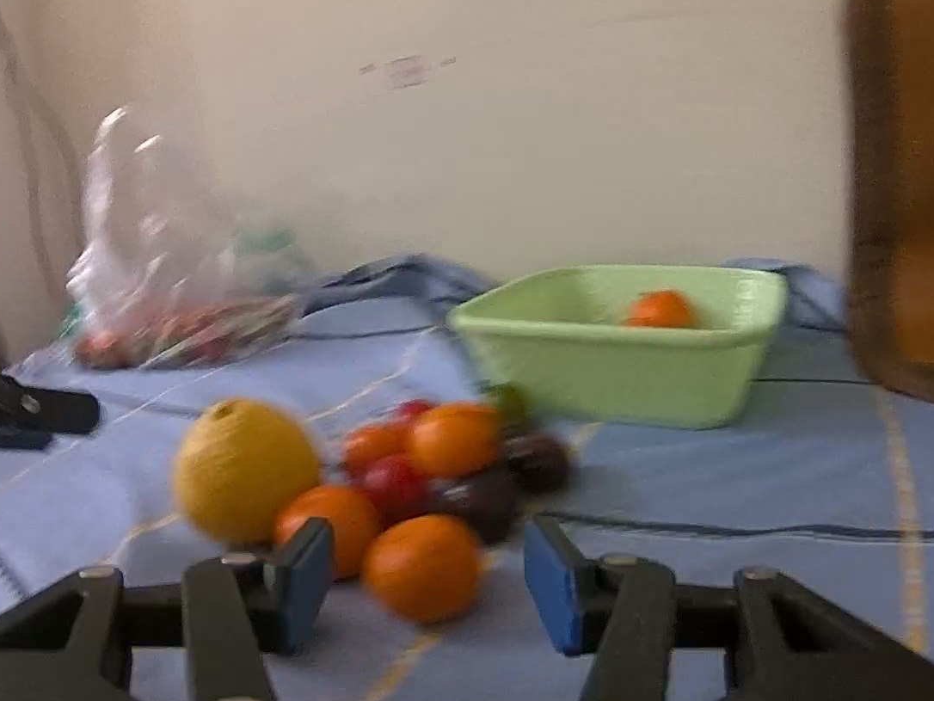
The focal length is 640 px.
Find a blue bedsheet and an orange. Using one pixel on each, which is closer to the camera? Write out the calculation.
Blue bedsheet: pixel (802, 482), depth ~ 23.9 cm
Orange: pixel (425, 563), depth ~ 20.2 cm
Compare the depths: 20.2 < 23.9
Closer to the camera: orange
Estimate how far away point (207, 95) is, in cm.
60.1
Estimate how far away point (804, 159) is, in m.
0.384
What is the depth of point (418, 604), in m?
0.200
